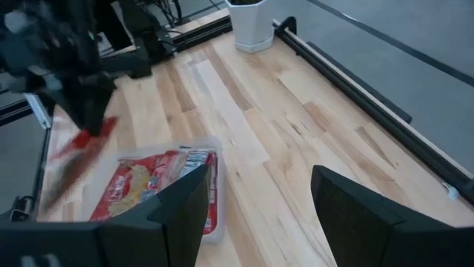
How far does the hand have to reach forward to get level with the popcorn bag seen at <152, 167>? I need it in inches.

11.6 inches

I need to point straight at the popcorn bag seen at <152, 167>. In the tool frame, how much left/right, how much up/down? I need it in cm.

Left 16.9 centimetres; down 15.4 centimetres

